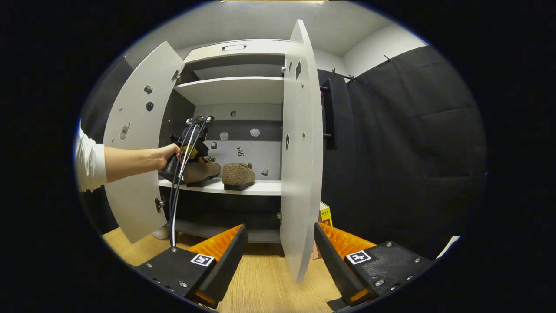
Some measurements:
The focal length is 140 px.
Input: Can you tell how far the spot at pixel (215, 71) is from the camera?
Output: 53.2 centimeters
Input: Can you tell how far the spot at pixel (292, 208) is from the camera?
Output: 25.8 centimeters
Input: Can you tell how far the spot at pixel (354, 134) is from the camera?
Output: 87.9 centimeters
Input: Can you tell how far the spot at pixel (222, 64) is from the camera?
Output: 47.3 centimeters
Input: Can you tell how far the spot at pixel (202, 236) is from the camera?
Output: 36.6 centimeters
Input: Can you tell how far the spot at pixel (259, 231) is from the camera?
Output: 45.3 centimeters
